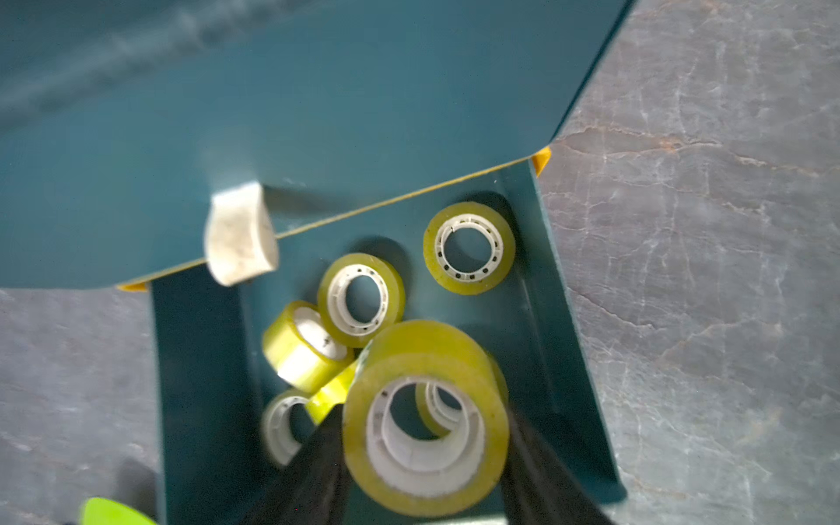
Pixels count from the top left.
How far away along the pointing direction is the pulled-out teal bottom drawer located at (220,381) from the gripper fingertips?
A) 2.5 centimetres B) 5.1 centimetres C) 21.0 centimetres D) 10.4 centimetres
B
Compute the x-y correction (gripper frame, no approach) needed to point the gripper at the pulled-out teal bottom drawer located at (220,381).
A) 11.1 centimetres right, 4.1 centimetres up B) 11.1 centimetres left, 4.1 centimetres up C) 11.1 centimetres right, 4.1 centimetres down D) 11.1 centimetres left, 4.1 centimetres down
D
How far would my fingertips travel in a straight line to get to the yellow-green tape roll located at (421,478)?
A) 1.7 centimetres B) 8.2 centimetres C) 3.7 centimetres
A
